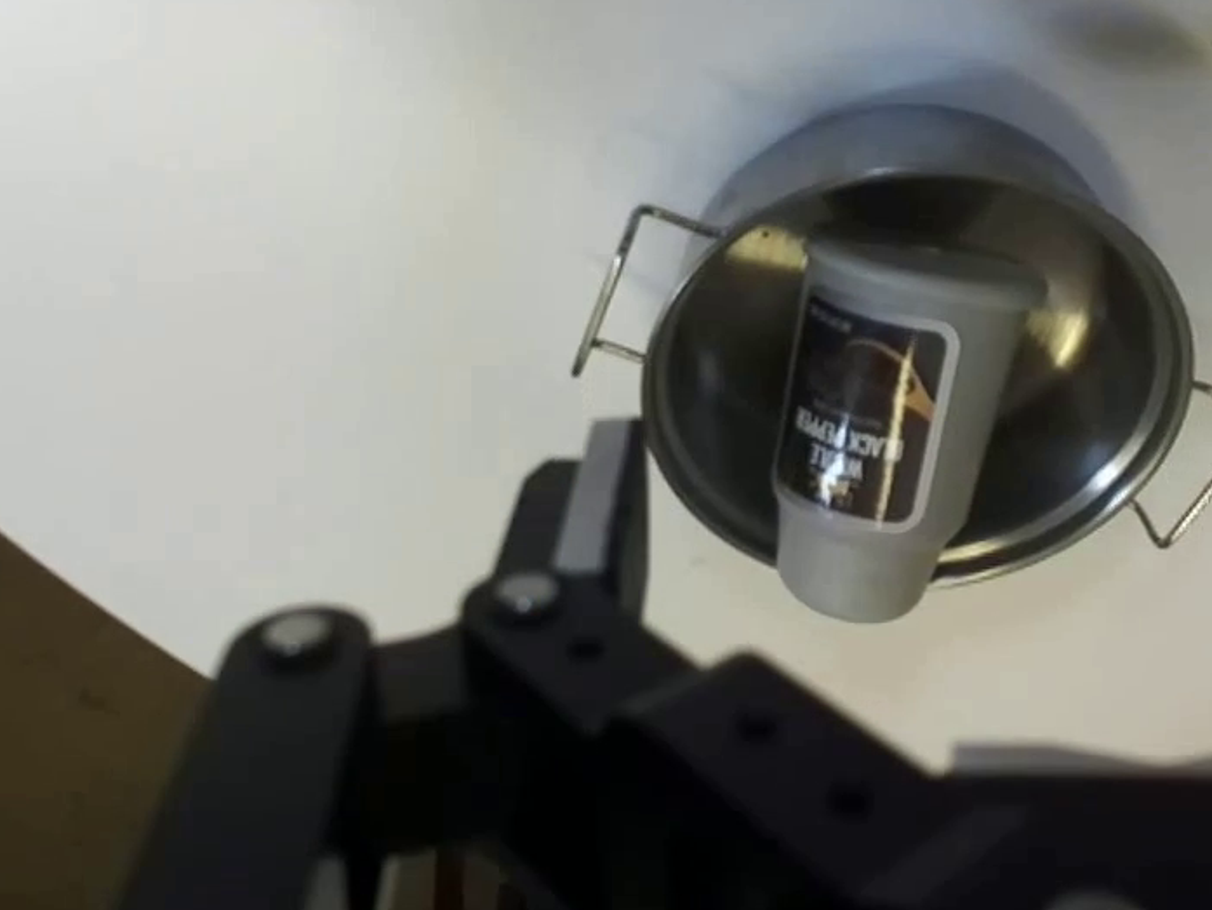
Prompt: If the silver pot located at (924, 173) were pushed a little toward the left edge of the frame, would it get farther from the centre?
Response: no

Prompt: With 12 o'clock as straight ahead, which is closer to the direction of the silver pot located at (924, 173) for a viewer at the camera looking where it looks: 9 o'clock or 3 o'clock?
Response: 3 o'clock

